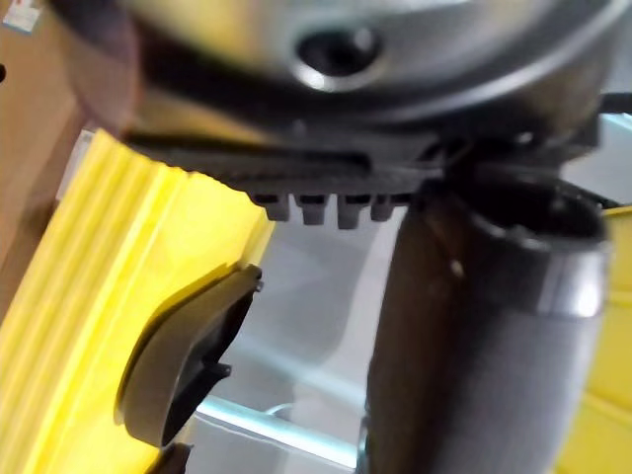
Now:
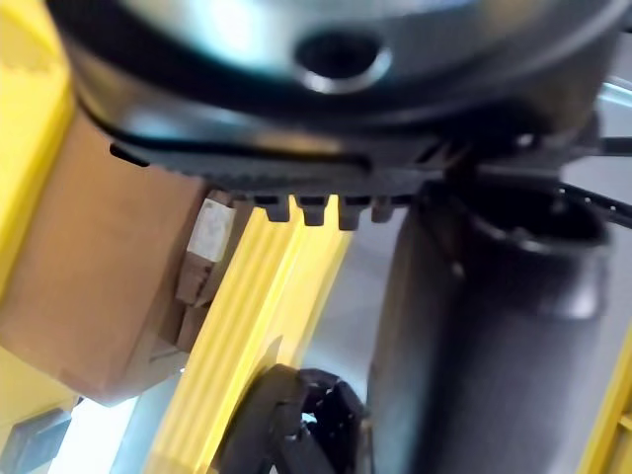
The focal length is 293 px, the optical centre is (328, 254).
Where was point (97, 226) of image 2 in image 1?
out of view
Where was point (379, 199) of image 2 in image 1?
on the gripper
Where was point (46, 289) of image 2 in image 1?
out of view
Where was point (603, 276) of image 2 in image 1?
on the gripper
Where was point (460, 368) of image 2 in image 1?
on the gripper
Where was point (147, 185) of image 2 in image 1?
out of view
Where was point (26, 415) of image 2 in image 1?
out of view
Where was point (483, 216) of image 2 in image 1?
on the gripper
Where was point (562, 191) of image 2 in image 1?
on the gripper
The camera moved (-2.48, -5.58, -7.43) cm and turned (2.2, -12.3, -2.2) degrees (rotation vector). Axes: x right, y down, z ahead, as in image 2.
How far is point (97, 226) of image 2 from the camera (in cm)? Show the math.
In image 1: out of view, so can't triangulate
Estimated depth ≈ 51.8 cm
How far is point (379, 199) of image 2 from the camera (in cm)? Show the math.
In image 1: it moves with the camera, so can't triangulate
Estimated depth ≈ 11.0 cm
